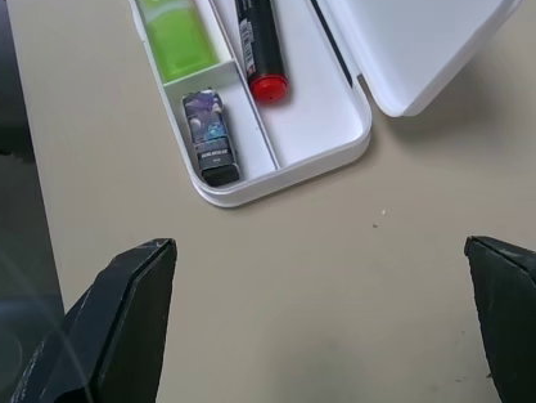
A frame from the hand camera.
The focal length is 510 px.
length the small dark block near (x=210, y=135) please
Report lengths in mm. Reply in plain English. Roughly 45 mm at its longest.
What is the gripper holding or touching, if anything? Nothing; its fingers are apart and empty.
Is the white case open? Yes, the white case is open.
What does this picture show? An open white case with compartments sits on a beige surface, holding a black marker with a red end, a bright green item and a small dark patterned block, with two dark gripper fingers at the bottom of the view.
